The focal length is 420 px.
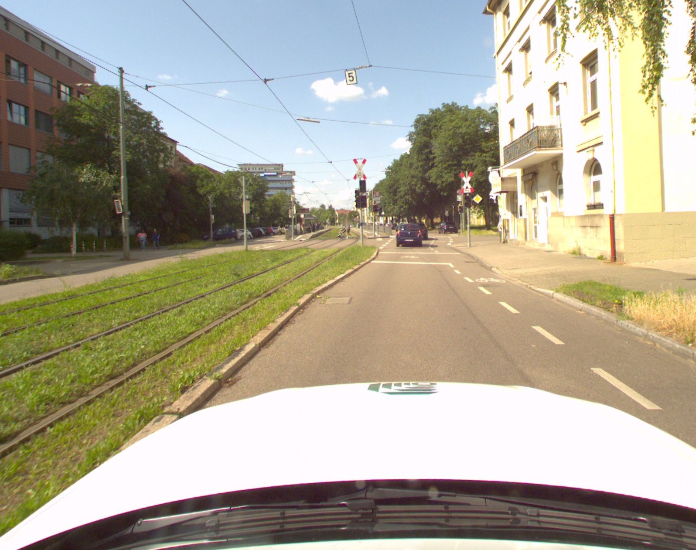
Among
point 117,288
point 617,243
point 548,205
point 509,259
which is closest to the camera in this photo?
point 117,288

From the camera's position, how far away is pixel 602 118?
13.1 metres

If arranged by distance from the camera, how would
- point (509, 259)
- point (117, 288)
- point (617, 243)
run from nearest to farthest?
point (117, 288) < point (617, 243) < point (509, 259)

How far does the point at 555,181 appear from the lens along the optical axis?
18075 millimetres

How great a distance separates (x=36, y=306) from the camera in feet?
30.7

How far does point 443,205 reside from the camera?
6387cm

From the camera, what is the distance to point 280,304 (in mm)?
7590

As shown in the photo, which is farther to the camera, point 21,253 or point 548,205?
point 21,253

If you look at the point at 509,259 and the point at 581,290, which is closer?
the point at 581,290

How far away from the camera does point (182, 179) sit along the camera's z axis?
45921 millimetres

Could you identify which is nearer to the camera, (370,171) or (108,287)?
(108,287)

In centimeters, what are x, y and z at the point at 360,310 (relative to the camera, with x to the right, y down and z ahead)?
(28, 58, 741)

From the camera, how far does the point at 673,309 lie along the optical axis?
17.2 feet

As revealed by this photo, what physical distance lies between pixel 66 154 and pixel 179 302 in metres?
31.8

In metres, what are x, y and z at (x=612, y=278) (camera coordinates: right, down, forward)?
(6.28, 0.11, 9.44)

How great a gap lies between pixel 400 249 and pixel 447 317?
17.5 metres

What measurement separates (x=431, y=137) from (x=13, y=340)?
5331 centimetres

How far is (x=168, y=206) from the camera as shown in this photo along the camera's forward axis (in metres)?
44.1

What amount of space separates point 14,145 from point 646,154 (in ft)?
175

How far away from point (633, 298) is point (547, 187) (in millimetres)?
14029

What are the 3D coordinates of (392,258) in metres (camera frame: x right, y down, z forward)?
(1.95, -0.71, 17.67)

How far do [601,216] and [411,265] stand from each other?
22.3ft

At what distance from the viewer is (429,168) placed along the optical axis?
53.3 metres
